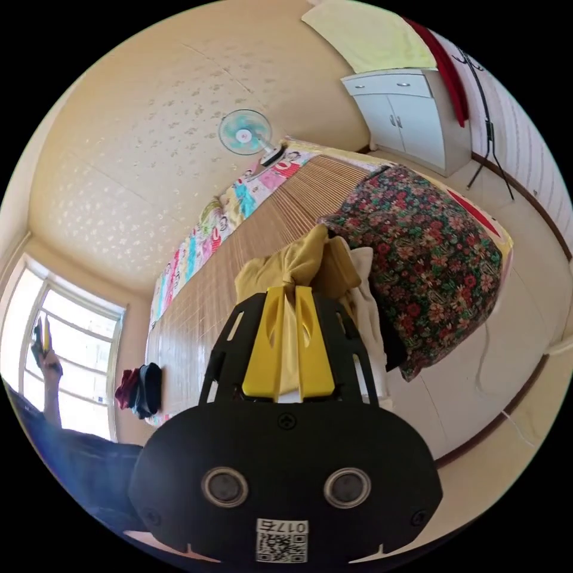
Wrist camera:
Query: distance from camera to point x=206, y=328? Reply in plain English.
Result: The camera sees point x=206, y=328 at a depth of 0.75 meters.
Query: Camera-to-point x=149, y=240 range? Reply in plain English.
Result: Seen from the camera, point x=149, y=240 lies at a depth of 1.46 meters.
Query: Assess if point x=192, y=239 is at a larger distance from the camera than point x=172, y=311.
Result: Yes.
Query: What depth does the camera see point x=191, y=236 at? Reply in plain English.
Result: The depth of point x=191, y=236 is 1.52 meters.
